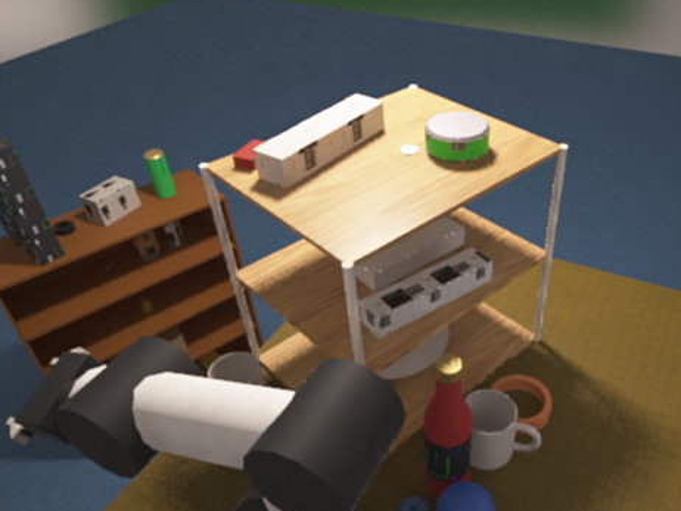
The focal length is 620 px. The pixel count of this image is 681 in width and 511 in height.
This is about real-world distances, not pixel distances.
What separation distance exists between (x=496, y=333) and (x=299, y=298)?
35.8cm

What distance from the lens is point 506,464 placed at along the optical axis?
82.3 centimetres

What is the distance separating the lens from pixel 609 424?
851mm

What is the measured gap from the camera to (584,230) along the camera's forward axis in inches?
106.88

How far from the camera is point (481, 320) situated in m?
1.051

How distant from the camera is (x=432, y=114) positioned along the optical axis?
0.908m

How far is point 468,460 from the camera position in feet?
2.504

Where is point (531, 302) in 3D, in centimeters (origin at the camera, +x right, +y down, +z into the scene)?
(34.9, 8.6, 108.5)

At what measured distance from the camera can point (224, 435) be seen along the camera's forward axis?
0.604 m

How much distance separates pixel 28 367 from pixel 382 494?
6.396 feet

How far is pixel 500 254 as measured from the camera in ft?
2.987

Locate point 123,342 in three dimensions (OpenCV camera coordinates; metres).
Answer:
(-0.626, 0.259, 1.917)

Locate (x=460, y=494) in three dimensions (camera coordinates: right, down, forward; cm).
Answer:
(14.5, 29.0, 71.9)

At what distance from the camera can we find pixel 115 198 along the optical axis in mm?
1798
